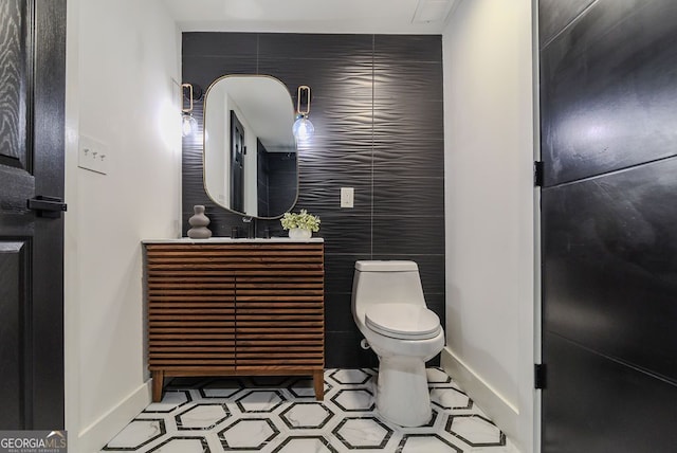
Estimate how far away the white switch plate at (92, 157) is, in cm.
122.3
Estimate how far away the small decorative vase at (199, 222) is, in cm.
183.9
